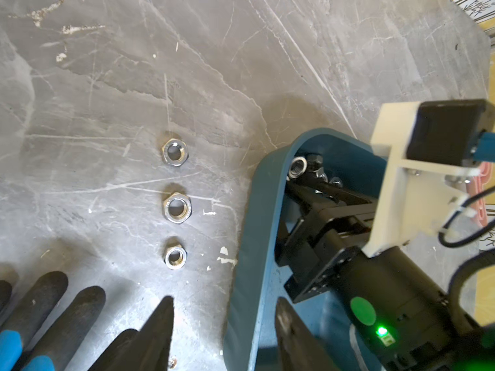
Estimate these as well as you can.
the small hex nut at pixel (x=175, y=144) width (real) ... 0.022 m
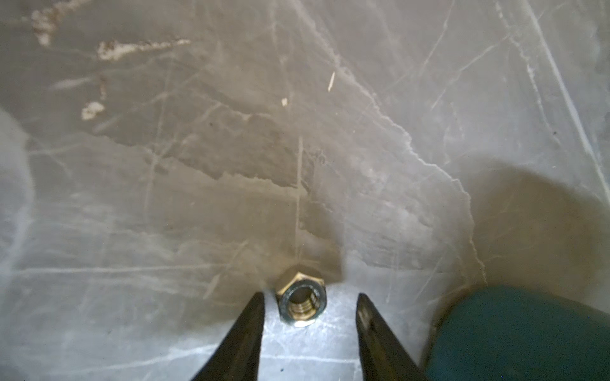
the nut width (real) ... 0.023 m
